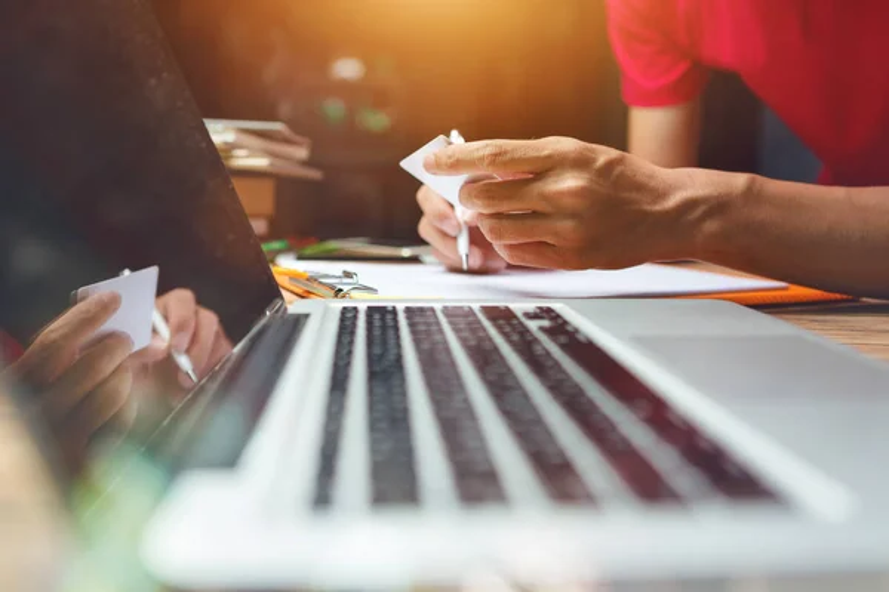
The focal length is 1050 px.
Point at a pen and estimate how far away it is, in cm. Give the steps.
Location: (460, 216)
Endpoints: (455, 130), (464, 270)
Size in pixels = sqrt((464 - 455)^2 + (270 - 130)^2) = 140 px
Physical size ≈ 12.0 cm
Distance from the camera = focal length * physical size / size in pixels = 1050 * 12.0 / 140 = 90.0 cm
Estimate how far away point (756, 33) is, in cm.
131.7
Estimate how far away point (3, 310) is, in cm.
47.2
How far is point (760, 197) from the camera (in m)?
0.78
